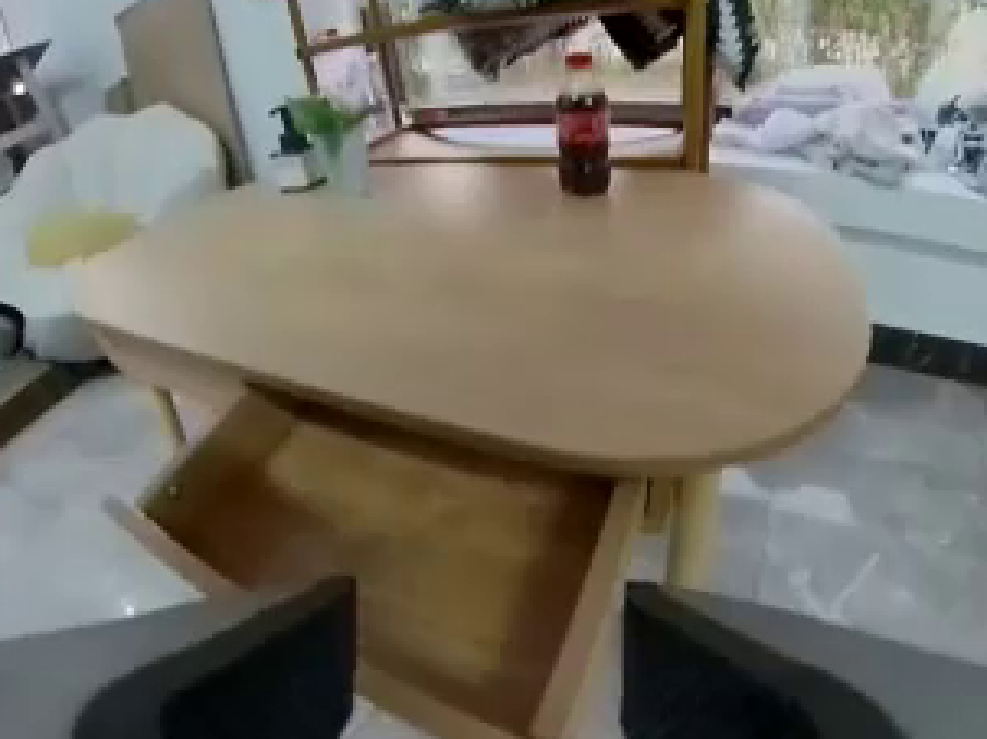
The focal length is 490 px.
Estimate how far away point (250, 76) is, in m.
1.229
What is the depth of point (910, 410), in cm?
79.8
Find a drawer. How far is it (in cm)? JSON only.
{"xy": [406, 570], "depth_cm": 33.2}
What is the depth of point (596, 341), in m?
0.336
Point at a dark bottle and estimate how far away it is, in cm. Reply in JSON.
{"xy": [580, 135], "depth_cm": 51.6}
